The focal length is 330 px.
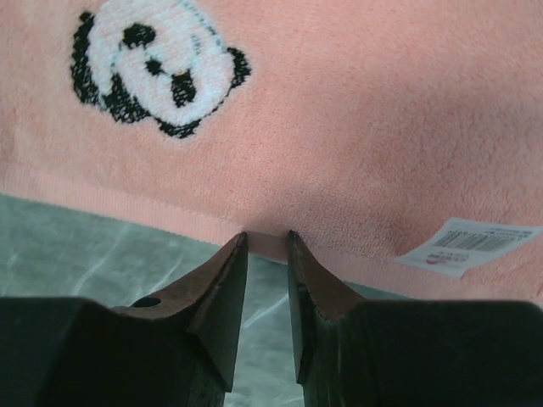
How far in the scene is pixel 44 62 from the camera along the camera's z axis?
5.10 inches

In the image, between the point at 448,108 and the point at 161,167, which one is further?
the point at 161,167

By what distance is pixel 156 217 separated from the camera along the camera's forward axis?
0.509 ft

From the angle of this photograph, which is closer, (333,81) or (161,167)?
(333,81)

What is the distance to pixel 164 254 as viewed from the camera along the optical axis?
164mm

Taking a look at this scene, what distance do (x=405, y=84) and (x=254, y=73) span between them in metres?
0.054

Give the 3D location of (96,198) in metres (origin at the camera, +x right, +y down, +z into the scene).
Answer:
(-0.085, -0.001, 0.155)

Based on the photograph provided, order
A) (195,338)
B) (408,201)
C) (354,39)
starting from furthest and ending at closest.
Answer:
(408,201)
(354,39)
(195,338)

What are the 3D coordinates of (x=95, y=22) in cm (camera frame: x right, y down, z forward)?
(-6.7, -6.6, 12.0)

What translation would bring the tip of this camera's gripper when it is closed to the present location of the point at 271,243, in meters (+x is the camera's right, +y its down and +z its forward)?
(0.002, 0.001, 0.003)

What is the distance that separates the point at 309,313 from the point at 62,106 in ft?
0.439

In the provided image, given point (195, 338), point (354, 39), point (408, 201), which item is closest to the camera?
point (195, 338)

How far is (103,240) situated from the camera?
16.5cm

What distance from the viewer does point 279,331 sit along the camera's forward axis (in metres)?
0.175

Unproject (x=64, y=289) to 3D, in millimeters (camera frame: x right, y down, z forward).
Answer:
(-118, 48, 182)

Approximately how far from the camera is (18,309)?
0.034m

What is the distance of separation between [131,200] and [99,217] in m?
0.021

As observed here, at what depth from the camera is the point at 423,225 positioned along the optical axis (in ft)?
0.448

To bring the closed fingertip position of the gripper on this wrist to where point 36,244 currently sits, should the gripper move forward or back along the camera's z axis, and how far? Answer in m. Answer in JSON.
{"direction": "forward", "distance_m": 0.022}

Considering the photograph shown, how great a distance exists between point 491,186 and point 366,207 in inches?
1.87

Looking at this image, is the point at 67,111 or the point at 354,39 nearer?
the point at 354,39

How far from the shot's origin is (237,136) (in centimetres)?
13.3

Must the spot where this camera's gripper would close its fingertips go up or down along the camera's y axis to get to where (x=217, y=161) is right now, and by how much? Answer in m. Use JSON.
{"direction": "up", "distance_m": 0.035}

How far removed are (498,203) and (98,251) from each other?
0.183 meters

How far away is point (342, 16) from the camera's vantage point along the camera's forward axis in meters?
0.112

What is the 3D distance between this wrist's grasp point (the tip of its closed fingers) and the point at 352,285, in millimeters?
45

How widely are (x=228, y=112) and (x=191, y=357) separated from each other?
0.092m
